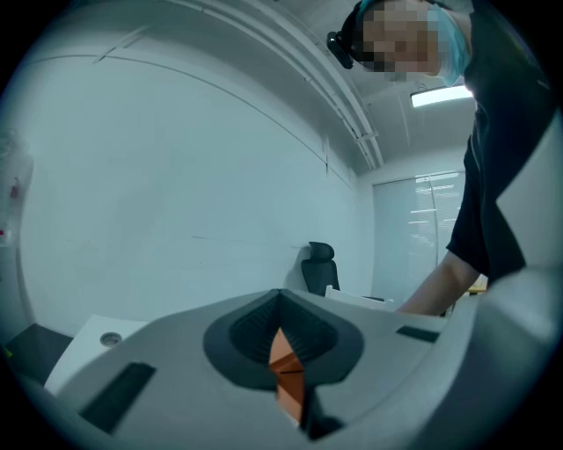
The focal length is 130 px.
the spot at (303, 218) z distance from camera = 1.22 m
the spot at (385, 149) depth estimate = 2.10 m
camera range to the spot at (166, 292) = 0.49 m
the spot at (328, 265) vs the spot at (180, 274) nearer = the spot at (180, 274)
